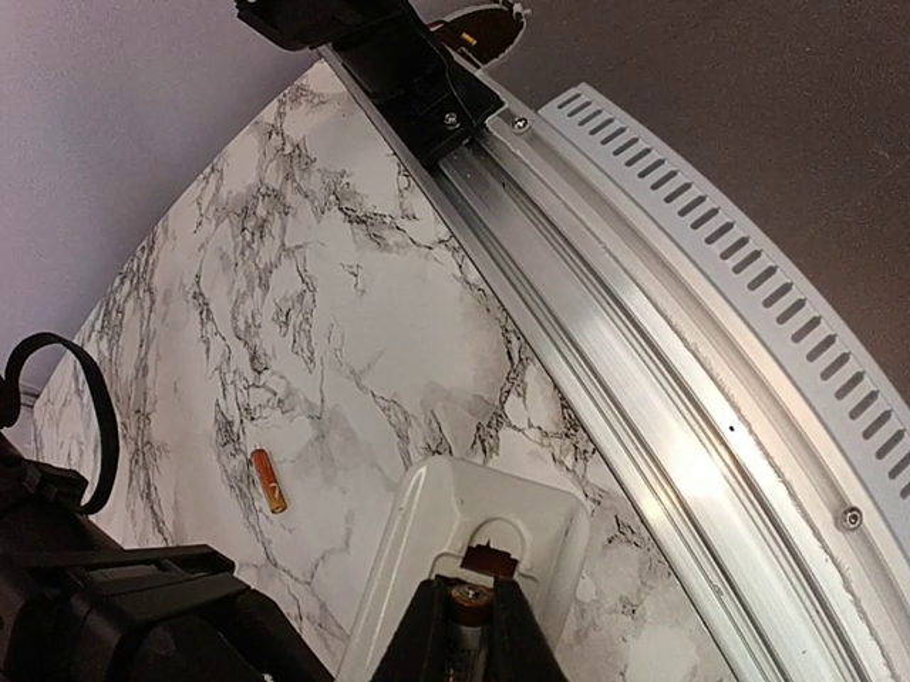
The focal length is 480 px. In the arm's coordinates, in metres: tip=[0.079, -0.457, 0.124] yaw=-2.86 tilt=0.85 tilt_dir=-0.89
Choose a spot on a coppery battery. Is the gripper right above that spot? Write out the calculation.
Coppery battery: pixel (260, 458)
Where the gripper would land: (469, 600)
Error right in the picture ≈ -0.193 m
Error up in the picture ≈ 0.052 m
Picture right, in the arm's axes = (cos(yaw), sin(yaw)) = (cos(-2.86), sin(-2.86)) = (-0.961, -0.278)
Picture up, in the arm's axes = (-sin(yaw), cos(yaw)) = (0.278, -0.961)
Move = error right × picture right + error up × picture up = -0.193 × (-0.961, -0.278) + 0.052 × (0.278, -0.961) = (0.200, 0.004) m
Target = tip + move = (0.079, -0.457) + (0.200, 0.004) = (0.279, -0.453) m
Distance to move = √(0.200² + 0.004²) = 0.200 m
Lined up (within 0.02 m)? 0.200 ≥ 0.02, so no
